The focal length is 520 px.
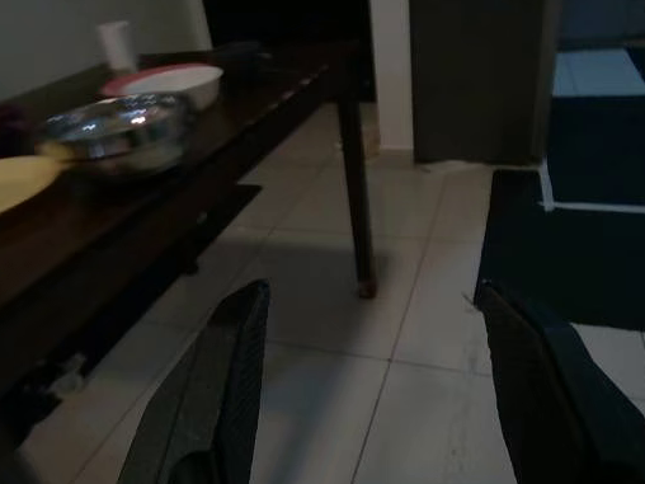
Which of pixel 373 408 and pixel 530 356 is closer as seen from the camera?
pixel 530 356

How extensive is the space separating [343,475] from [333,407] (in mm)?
158

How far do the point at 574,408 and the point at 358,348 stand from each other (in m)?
1.169

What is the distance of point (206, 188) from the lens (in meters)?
0.622

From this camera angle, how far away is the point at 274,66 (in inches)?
36.98

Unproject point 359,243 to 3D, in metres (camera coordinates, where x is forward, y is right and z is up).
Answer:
(1.275, 0.092, -0.002)

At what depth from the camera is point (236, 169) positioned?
68.6 centimetres

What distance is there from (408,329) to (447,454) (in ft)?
1.129

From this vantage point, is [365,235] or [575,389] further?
[365,235]

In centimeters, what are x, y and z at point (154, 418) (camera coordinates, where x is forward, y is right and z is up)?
(7.2, -2.3, -2.4)

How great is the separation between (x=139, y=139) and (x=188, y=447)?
488mm

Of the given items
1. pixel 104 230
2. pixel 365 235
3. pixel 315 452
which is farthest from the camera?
pixel 365 235

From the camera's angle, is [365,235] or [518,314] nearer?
[518,314]

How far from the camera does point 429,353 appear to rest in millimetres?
1179

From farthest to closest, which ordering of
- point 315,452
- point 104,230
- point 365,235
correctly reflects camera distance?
1. point 365,235
2. point 315,452
3. point 104,230

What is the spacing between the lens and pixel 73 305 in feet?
1.498

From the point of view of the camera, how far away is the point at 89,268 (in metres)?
0.468

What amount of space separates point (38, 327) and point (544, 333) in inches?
17.26

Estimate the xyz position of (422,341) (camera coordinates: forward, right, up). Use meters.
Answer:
(1.217, 0.232, -0.230)

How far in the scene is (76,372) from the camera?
3.853ft

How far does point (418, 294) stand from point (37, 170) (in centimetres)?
98.5

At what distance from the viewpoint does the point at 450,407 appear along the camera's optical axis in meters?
1.050

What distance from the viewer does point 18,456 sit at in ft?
1.421
